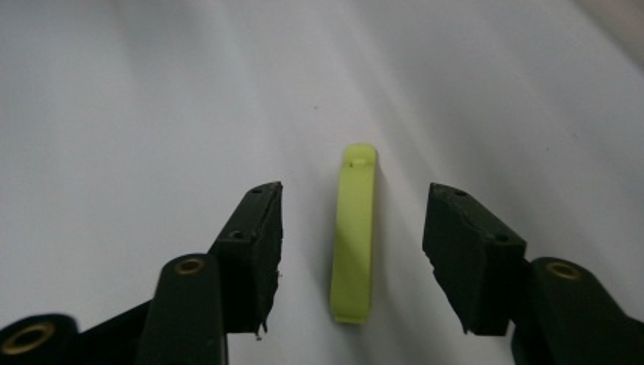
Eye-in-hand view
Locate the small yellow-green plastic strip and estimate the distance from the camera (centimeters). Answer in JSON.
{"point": [353, 228], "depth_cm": 12.4}
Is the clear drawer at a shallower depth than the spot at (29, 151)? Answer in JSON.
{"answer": null}
